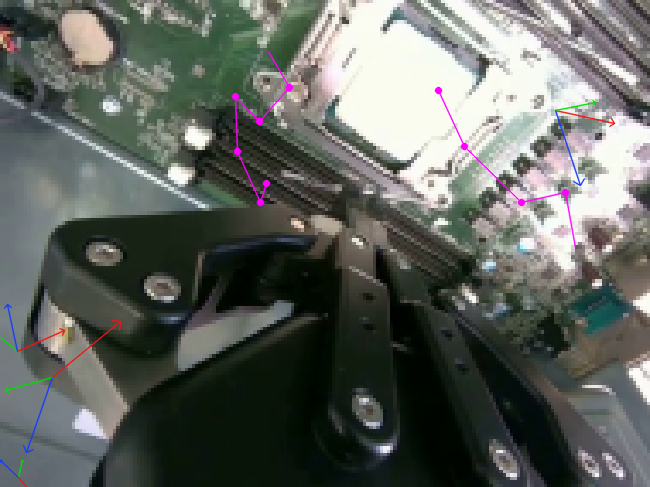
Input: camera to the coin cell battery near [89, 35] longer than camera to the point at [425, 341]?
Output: Yes
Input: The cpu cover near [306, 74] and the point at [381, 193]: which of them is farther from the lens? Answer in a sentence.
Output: Of the cpu cover near [306, 74] and the point at [381, 193], the one with the larger depth is the point at [381, 193].
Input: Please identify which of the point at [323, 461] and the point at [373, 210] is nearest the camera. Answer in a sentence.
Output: Of the point at [373, 210] and the point at [323, 461], the one nearer the lens is the point at [323, 461].
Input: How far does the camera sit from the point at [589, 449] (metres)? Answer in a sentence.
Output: From where the picture was taken, the point at [589, 449] is about 0.08 m away.
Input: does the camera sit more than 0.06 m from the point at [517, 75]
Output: Yes
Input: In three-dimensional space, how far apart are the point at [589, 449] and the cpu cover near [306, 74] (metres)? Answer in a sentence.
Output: A string stretched from the point at [589, 449] to the cpu cover near [306, 74] would measure 0.14 m.
